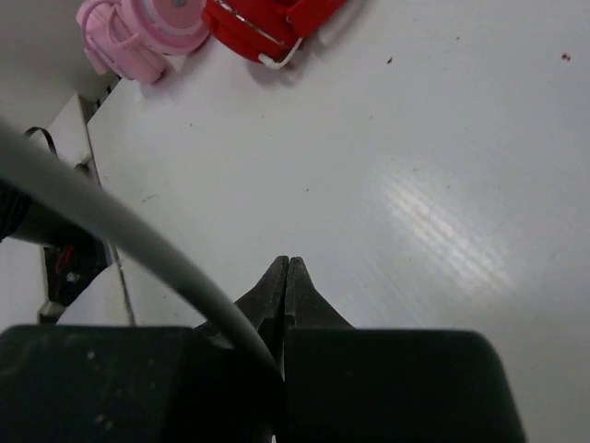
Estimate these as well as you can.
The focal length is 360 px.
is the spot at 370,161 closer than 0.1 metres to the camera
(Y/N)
N
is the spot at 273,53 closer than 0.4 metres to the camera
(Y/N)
Y
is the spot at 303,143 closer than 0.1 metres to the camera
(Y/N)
N
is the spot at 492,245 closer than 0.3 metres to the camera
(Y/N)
Y
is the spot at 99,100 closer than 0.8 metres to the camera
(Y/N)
Y
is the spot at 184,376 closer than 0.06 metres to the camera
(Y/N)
Y
